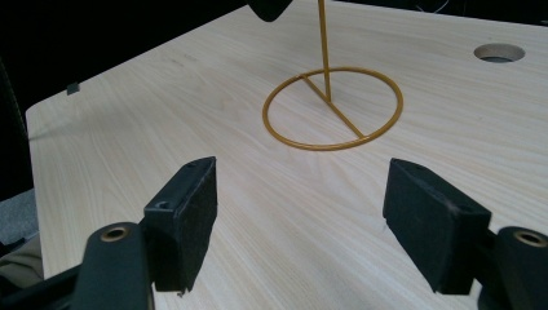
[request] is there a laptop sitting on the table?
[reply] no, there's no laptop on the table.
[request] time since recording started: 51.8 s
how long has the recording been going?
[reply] it's been going for 51.8 seconds.
[request] Range to the upright rod near column 323, row 44?
[reply] Measured from the camera, the upright rod near column 323, row 44 is 29.3 cm away.
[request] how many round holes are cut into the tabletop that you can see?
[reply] there's one round hole visible in the tabletop.
[request] does the spot at column 221, row 178 sit closer to the lens than the spot at column 281, row 32 does
[reply] Yes
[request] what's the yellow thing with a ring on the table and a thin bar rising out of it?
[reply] a wire stand
[request] From this vantage point, how far off is the spot at column 60, row 109?
[reply] The camera depth at the spot at column 60, row 109 is 47.4 cm.
